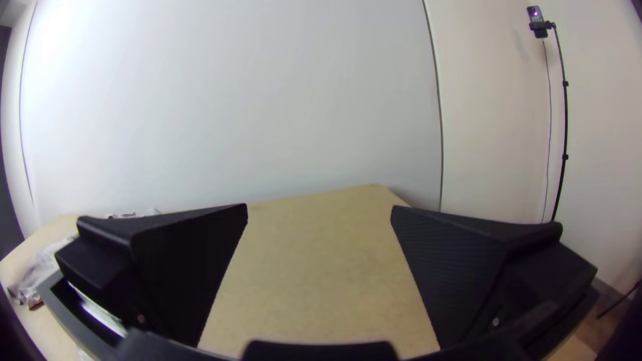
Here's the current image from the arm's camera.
Q1. Pick the farther one: point (435, 26) or point (428, 198).
A1. Point (428, 198)

Q2. Please verify whether the lens is less than 21cm from point (166, 99). (yes/no)
A2. No

Q3. What's the camera's distance to point (487, 195)?
A3. ~72.5cm

Q4. How much distance separates the camera from point (392, 134)?
A4. ~63.4cm

Q5. Of point (217, 89) and point (377, 228), which sits deeper in the scene?
A5. Point (217, 89)

